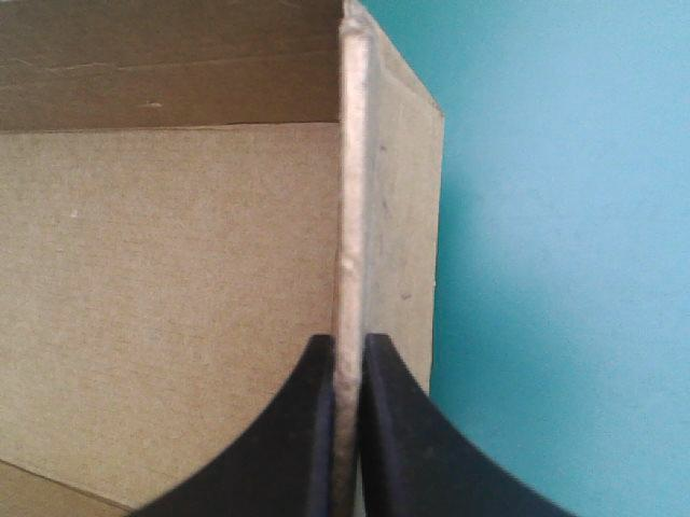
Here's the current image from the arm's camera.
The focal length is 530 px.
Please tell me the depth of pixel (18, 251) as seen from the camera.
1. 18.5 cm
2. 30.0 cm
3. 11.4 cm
2

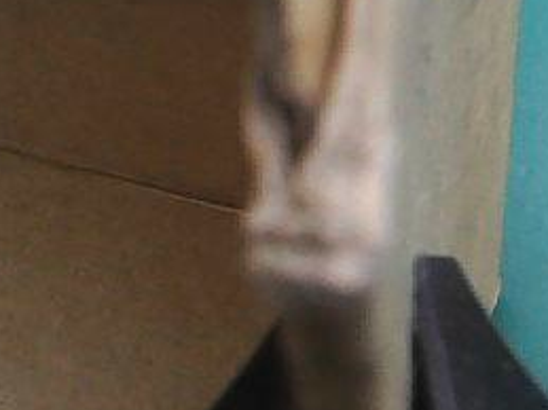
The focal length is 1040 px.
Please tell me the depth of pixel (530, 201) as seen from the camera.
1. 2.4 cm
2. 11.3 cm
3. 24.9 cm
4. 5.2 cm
3

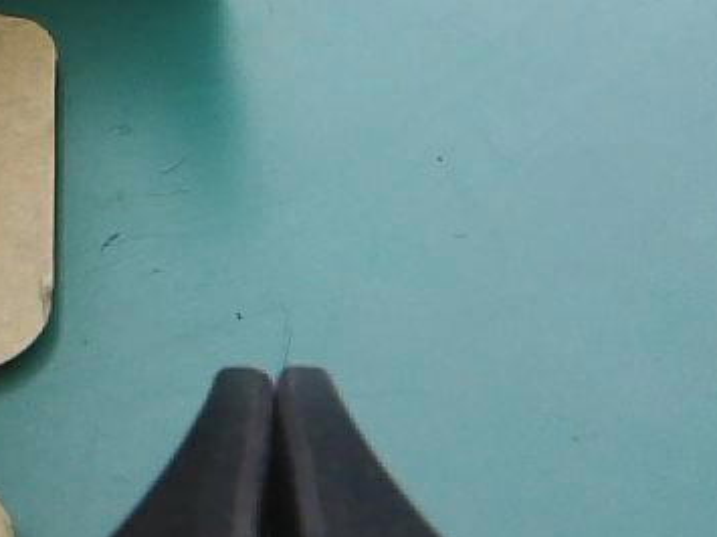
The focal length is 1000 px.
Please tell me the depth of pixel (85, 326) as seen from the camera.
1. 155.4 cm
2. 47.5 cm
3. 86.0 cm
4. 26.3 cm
4

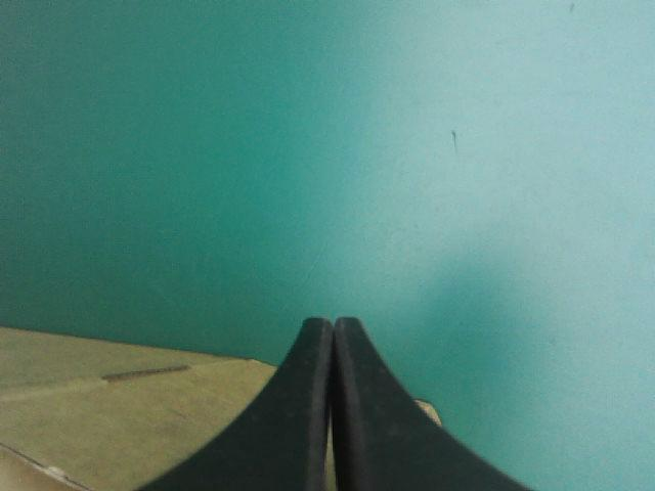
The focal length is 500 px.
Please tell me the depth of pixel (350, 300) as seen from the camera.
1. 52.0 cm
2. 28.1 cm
2

